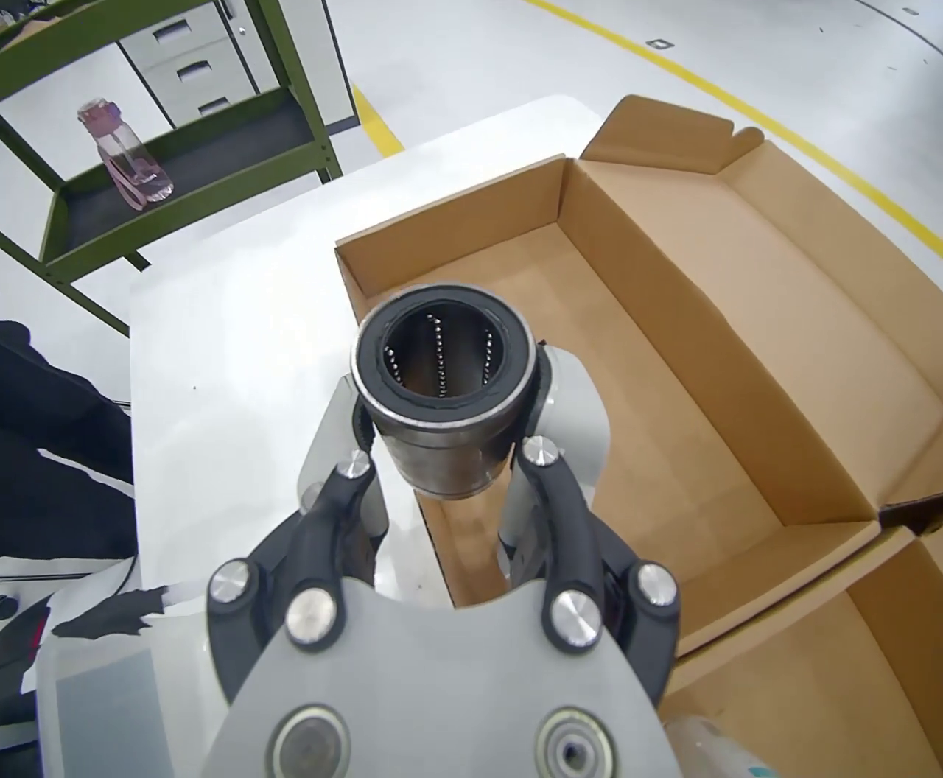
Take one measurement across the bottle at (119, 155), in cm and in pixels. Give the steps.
Real size ≈ 9.2 cm
Edges: (105, 165), (141, 141)
Size in the image = √((141 − 105)² + (165 − 141)²) = 43 px
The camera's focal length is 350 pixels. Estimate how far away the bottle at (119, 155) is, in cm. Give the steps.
Depth = focal length × real size ÷ size in the image = 350 × 9.2 ÷ 43 = 74.9 cm
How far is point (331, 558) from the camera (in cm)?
6.7
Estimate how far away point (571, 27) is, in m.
1.728
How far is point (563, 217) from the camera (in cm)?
32.2
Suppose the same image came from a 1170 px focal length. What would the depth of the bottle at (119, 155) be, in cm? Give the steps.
Depth = focal length × real size ÷ size in the image = 1170 × 9.2 ÷ 43 = 250.3 cm
